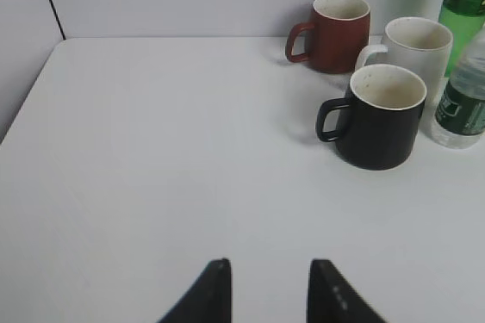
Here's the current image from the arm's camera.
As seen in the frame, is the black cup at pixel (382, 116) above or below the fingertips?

above

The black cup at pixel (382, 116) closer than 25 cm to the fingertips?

no

